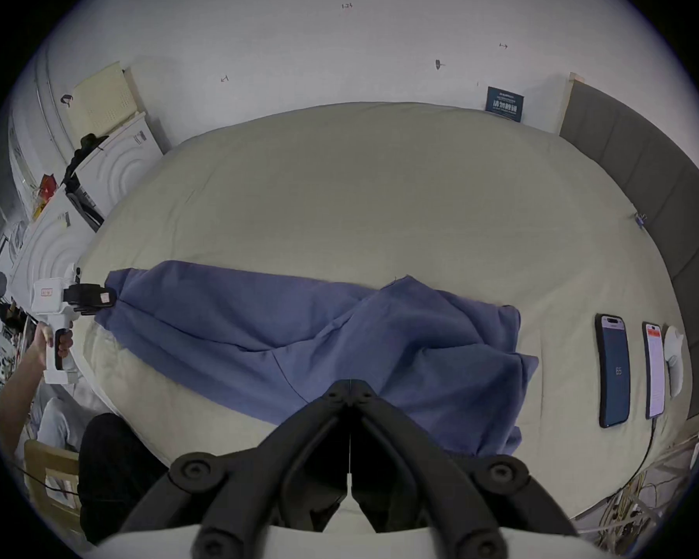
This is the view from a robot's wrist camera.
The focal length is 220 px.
1. For the point at x=187, y=296 and the point at x=513, y=303, whose distance to the camera is larger? Use a full sentence.
Ranking the point at x=187, y=296 and the point at x=513, y=303 by depth, the farther comes out as the point at x=187, y=296.
2. What's the depth to the point at x=542, y=282? Use a full sentence.
Measured from the camera, the point at x=542, y=282 is 20.3 cm away.
3. Using depth, how far is the point at x=187, y=296 from the point at x=513, y=303? Use a full sentence.
The direct distance between the point at x=187, y=296 and the point at x=513, y=303 works out to 38.7 cm.
